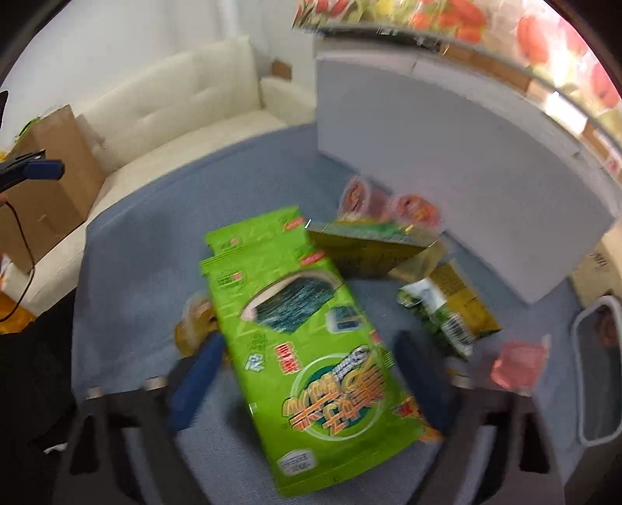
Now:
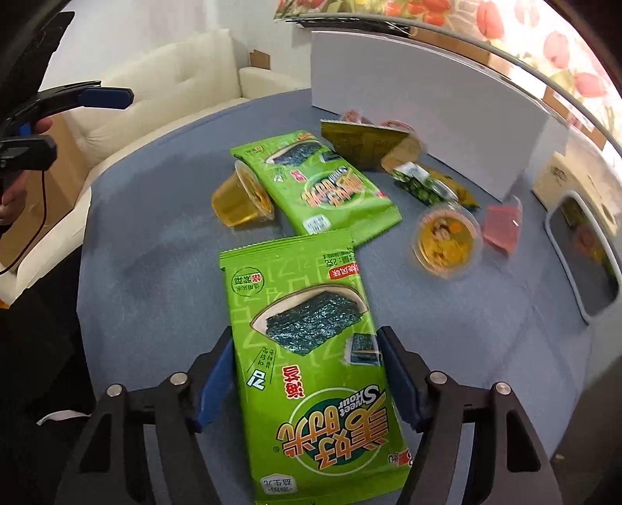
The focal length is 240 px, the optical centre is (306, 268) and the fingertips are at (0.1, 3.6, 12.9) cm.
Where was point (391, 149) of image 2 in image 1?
[401, 263]
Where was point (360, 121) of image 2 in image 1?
[367, 206]
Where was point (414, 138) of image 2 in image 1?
[435, 243]
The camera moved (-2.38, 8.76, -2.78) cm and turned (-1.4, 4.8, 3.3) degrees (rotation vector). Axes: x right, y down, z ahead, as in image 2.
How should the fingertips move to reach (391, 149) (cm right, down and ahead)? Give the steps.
Same point in image 1: (401, 263)
Lens distortion: too large to triangulate
Depth ~ 17.1 cm
Right of the camera ~ 7.0 cm
Down from the camera ~ -9.8 cm
From the fingertips = (right, down, depth) - fingertips = (7.0, -9.8, 17.1) - (0.1, 3.6, 12.9) = (6.9, -13.4, 4.2) cm
Is that point where the fingertips would close? no
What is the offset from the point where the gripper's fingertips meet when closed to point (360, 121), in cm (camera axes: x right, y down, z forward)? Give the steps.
Same point in image 1: (367, 206)
Lens distortion: too large to triangulate
Depth ~ 19.7 cm
Right of the camera ~ 5.3 cm
Down from the camera ~ -14.3 cm
From the fingertips = (right, down, depth) - fingertips = (5.3, -14.3, 19.7) - (0.1, 3.6, 12.9) = (5.2, -17.9, 6.8) cm
Is that point where the fingertips would close? no
